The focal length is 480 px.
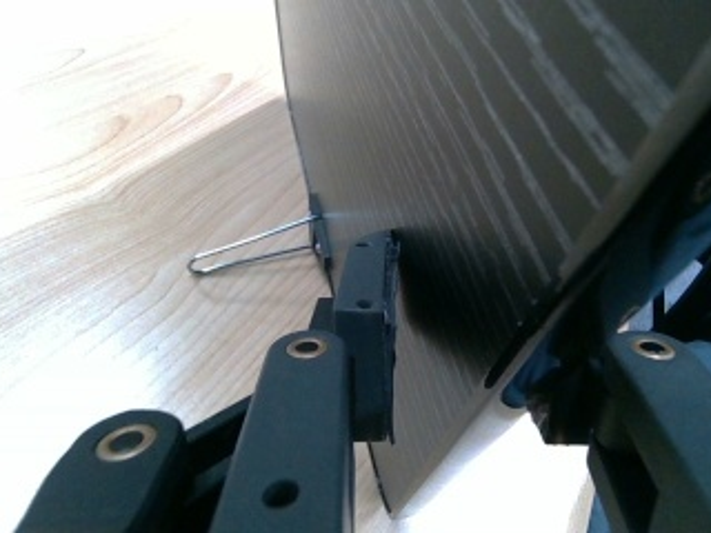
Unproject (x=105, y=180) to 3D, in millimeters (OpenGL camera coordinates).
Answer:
(-135, 47, -275)

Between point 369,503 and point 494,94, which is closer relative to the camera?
point 494,94

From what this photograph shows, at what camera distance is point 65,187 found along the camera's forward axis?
0.265 metres

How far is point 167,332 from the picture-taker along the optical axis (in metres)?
0.236

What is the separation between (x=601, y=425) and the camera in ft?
0.244

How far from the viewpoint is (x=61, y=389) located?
0.208 meters

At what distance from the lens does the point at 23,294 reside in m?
0.226

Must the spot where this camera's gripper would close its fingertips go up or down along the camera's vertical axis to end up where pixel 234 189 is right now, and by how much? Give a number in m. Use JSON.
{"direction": "up", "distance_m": 0.054}

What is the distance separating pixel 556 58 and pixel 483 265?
0.106 ft

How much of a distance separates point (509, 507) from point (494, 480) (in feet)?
0.046

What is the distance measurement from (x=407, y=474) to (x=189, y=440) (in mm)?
112

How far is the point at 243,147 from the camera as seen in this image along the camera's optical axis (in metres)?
0.323

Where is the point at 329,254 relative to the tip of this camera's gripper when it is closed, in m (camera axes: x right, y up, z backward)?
(-0.033, 0.014, -0.144)

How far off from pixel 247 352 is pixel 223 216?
0.283 feet

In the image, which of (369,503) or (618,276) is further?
(369,503)

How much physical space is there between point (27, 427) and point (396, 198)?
17.4 centimetres

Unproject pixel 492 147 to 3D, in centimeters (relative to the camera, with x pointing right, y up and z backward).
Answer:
(1.9, 1.7, -6.6)

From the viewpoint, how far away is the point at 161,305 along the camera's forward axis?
243 mm

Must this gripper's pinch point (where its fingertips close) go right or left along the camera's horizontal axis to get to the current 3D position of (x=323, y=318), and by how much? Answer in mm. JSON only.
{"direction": "left", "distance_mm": 26}

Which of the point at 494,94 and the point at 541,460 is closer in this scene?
the point at 494,94

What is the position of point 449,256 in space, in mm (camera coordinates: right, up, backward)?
(17, 2, -86)

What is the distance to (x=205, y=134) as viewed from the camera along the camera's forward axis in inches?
12.58

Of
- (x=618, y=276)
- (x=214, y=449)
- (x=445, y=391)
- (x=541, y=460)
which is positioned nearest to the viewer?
(x=618, y=276)

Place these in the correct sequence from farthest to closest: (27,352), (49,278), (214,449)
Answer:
(49,278)
(27,352)
(214,449)

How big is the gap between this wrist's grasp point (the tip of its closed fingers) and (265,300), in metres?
0.164

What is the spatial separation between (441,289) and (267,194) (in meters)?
0.231

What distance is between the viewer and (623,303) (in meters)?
0.059
